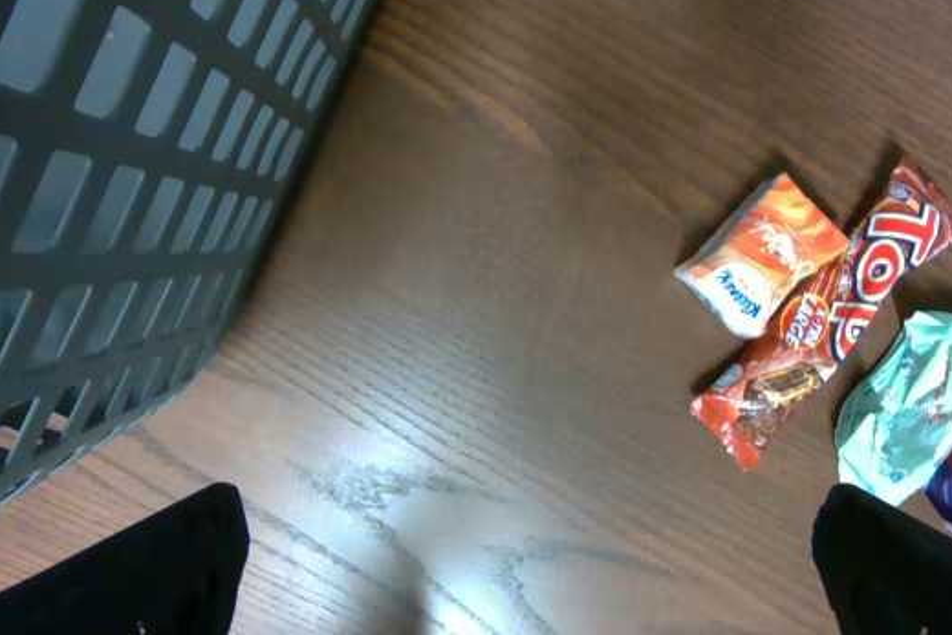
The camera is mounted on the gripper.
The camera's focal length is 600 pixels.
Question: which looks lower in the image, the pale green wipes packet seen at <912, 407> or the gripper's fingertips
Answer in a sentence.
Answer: The gripper's fingertips are lower in the image.

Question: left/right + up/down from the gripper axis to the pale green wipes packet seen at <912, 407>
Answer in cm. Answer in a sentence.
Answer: It's 20.0 cm right and 10.9 cm down in the gripper's frame.

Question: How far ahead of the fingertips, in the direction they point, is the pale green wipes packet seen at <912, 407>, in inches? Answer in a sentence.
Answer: Counting only the direction the gripper points, the pale green wipes packet seen at <912, 407> is ahead of the jaw tips by 7.1 in.

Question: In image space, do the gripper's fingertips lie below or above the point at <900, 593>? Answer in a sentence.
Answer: In the photo, the gripper's fingertips are above the point at <900, 593>.

